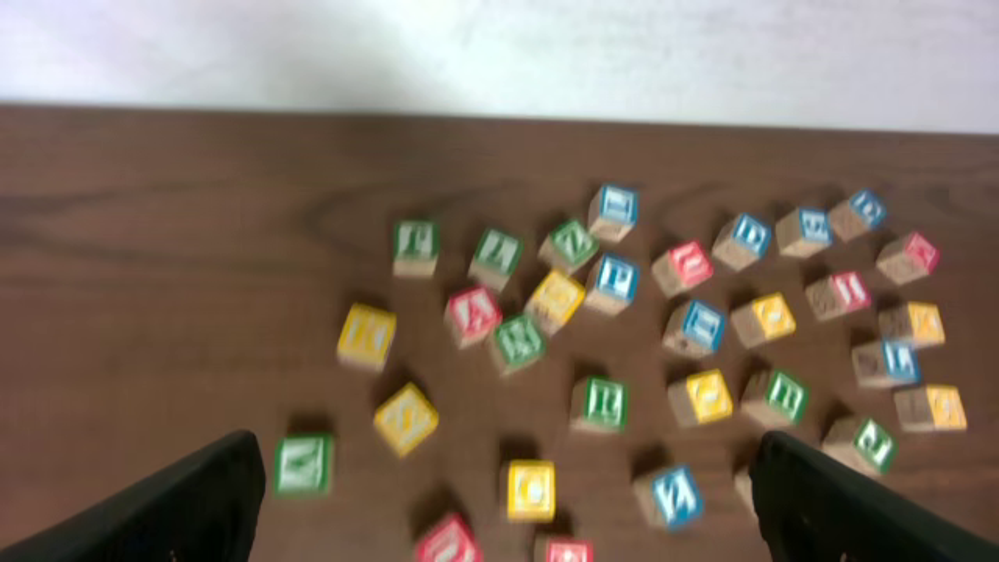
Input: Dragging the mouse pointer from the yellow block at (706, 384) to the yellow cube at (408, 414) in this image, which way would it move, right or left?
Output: Left
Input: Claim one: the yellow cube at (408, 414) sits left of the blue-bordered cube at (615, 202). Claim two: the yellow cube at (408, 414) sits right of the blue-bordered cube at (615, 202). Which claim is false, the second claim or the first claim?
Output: The second claim
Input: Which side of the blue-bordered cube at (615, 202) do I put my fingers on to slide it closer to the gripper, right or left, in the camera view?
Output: Right
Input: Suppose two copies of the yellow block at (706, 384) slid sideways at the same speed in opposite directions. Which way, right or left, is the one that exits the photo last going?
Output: Left
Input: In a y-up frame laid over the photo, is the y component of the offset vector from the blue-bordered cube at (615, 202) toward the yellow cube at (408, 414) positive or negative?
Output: Negative
